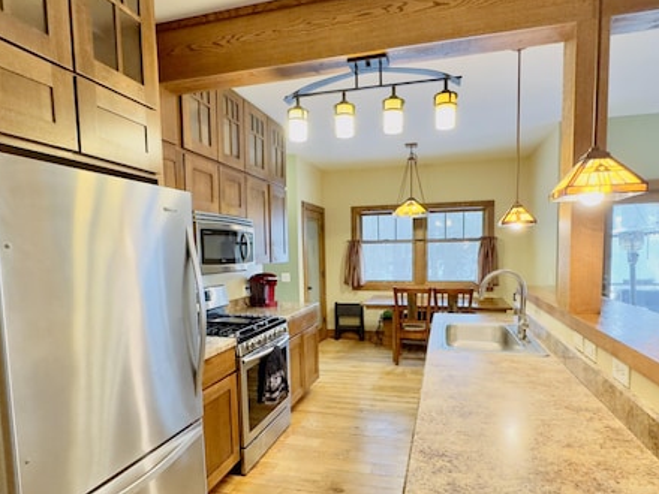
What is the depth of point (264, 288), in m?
3.752
